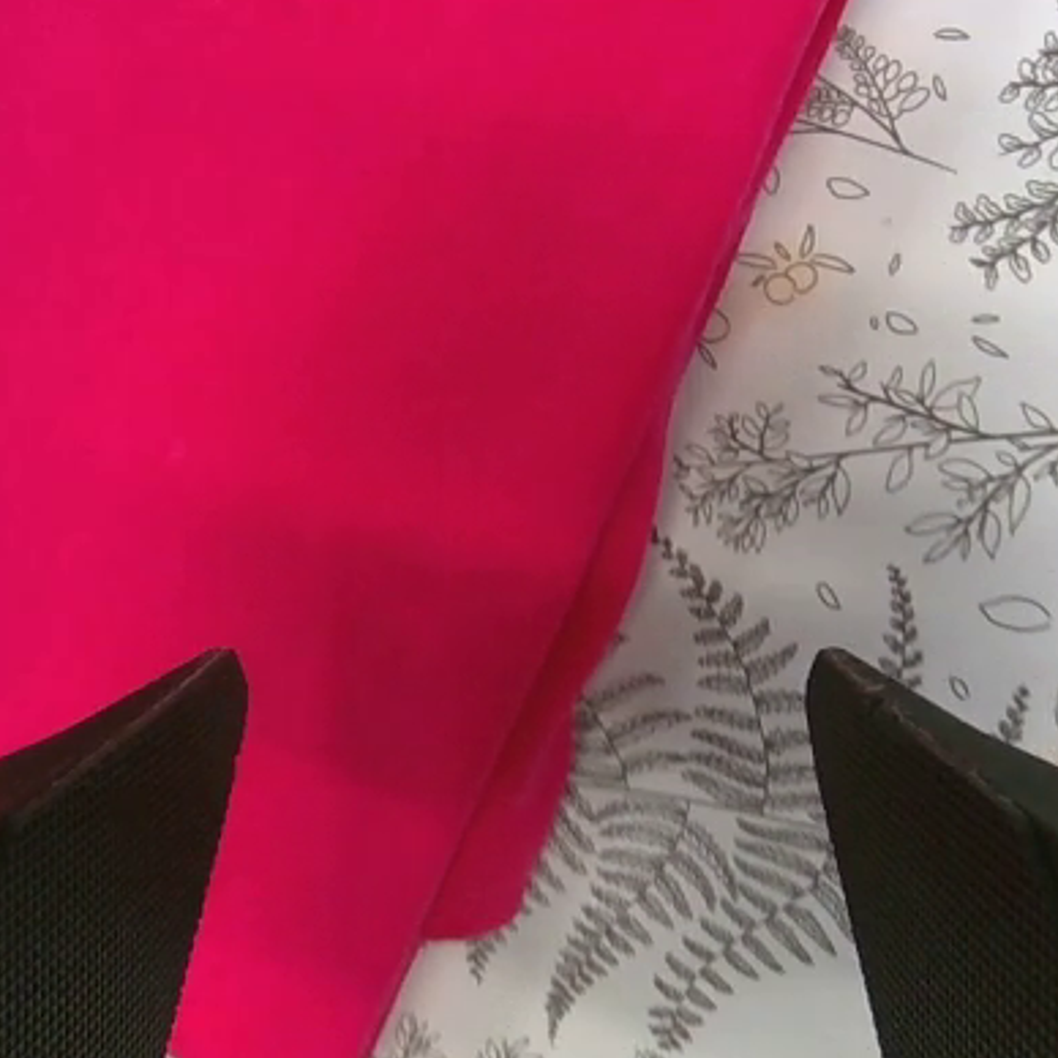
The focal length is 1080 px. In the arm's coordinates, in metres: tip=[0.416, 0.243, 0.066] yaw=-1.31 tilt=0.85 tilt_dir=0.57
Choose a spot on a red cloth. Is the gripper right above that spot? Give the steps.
Red cloth: at (184, 260)
Where the gripper would land: (568, 649)
Error right in the image ≈ -0.066 m
Error up in the image ≈ 0.063 m
Image right, in the arm's axes = (cos(yaw), sin(yaw)) = (cos(-1.31), sin(-1.31)) = (0.258, -0.966)
Image up, in the arm's axes = (-sin(yaw), cos(yaw)) = (0.966, 0.258)
Move = error right * image right + error up * image up = -0.066 * (0.258, -0.966) + 0.063 * (0.966, 0.258) = (0.044, 0.080) m
Goal = tip + move = (0.416, 0.243) + (0.044, 0.080) = (0.460, 0.323) m
Length of the move = sqrt(0.044^2 + 0.080^2) = 0.091 m
Lined up (within 0.02 m)? 0.091 >= 0.02, so no
